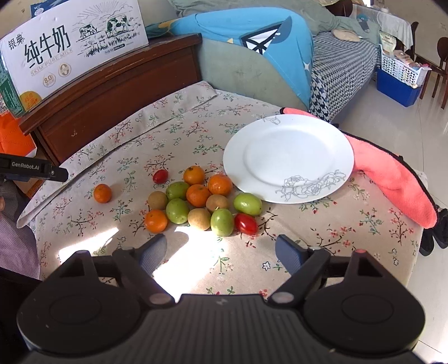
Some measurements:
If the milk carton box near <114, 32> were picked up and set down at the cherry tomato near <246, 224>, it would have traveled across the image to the right.
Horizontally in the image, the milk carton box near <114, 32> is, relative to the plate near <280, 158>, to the left.
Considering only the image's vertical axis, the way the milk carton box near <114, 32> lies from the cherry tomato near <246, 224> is up.
